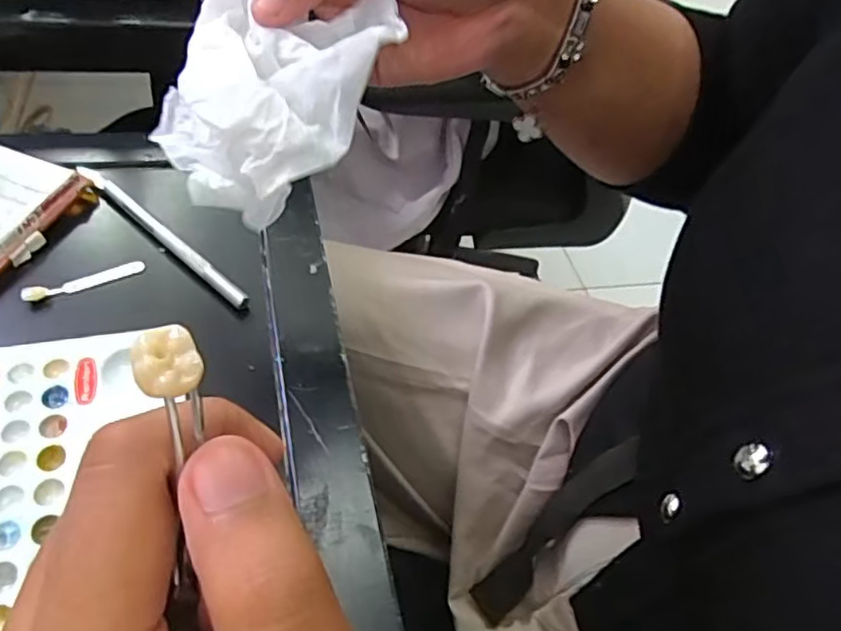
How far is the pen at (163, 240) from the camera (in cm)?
33.3
